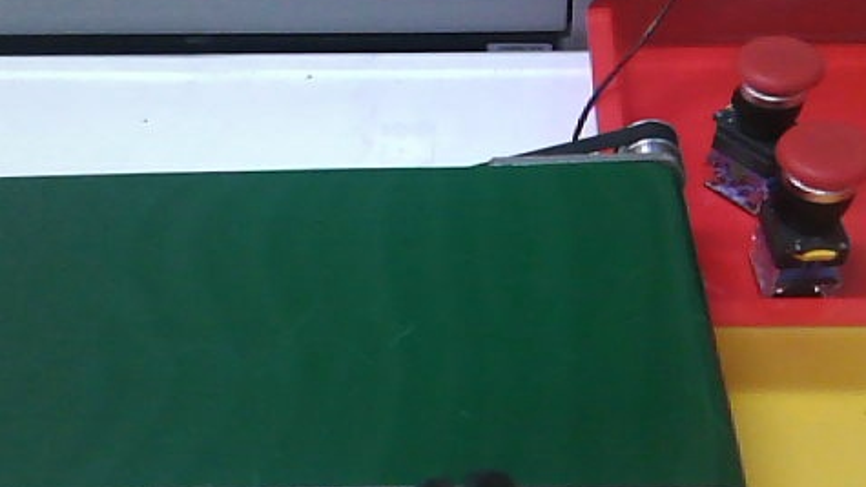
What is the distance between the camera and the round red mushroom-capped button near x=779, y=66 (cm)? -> ~39.2 centimeters
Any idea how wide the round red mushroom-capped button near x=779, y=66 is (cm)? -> ~3.5 centimeters
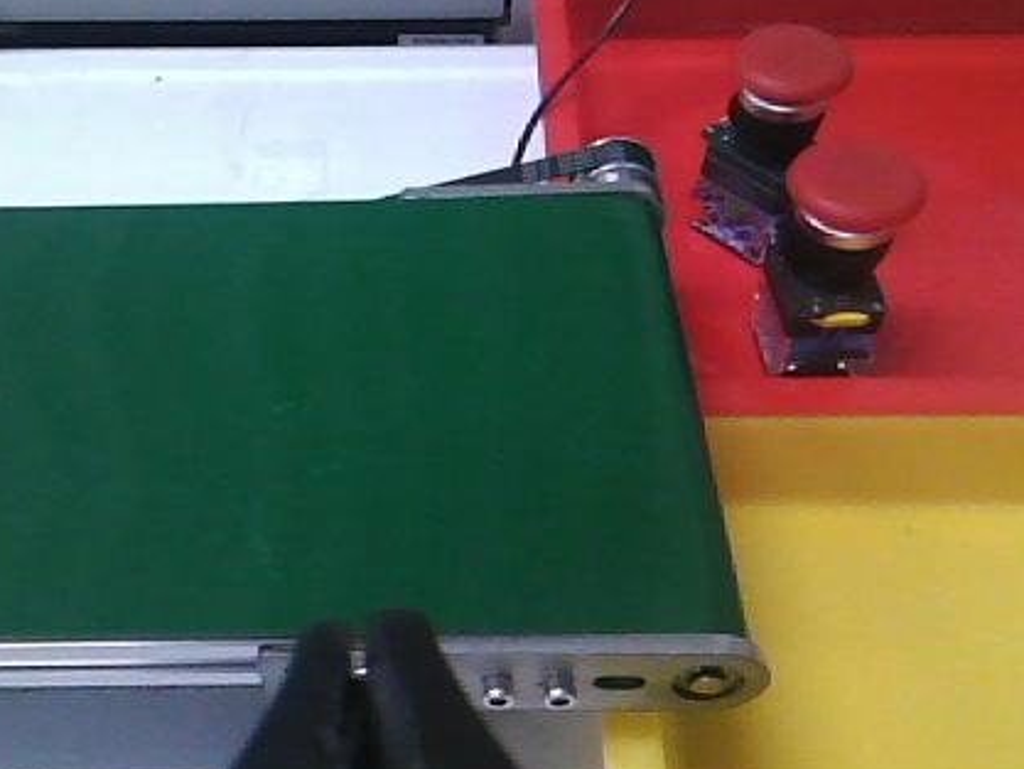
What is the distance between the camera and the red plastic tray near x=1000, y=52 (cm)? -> ~51.5 centimeters
